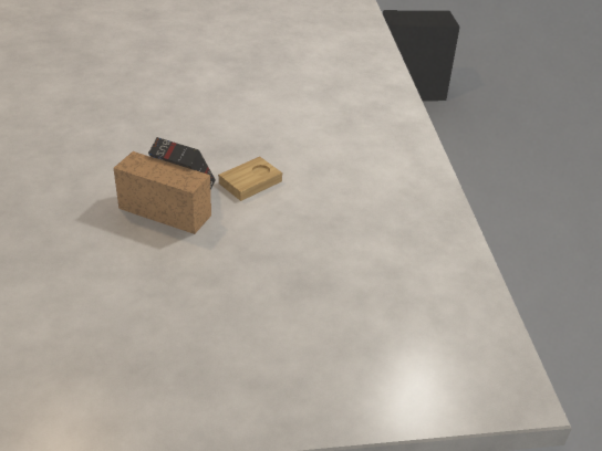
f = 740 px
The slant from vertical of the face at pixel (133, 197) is 0 deg.
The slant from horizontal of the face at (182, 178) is 0 deg.
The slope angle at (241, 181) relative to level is 0 deg.
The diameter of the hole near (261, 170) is 0.9 in.
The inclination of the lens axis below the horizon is 40 deg.
